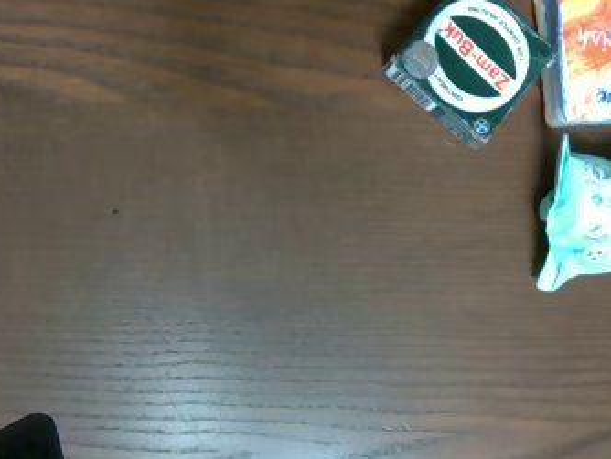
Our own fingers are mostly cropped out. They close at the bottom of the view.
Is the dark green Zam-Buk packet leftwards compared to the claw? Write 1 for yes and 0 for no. 0
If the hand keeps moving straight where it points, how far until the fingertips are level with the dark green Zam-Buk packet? 234 mm
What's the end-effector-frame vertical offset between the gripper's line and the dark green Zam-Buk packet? 20 mm up
